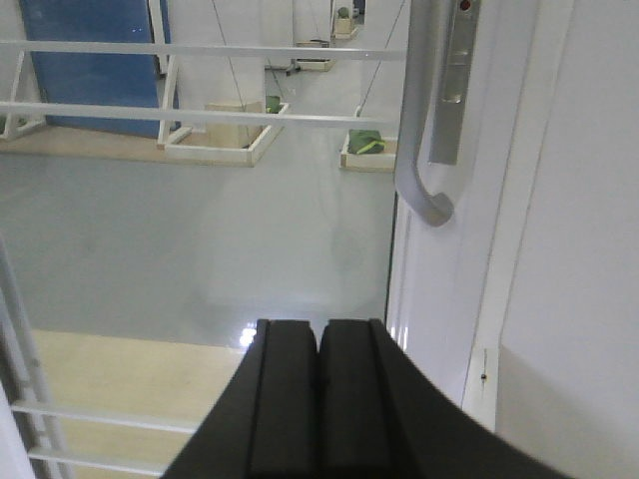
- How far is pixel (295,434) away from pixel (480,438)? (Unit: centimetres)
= 2.8
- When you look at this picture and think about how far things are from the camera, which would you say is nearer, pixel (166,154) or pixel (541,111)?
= pixel (541,111)
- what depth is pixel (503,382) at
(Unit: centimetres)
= 62.8
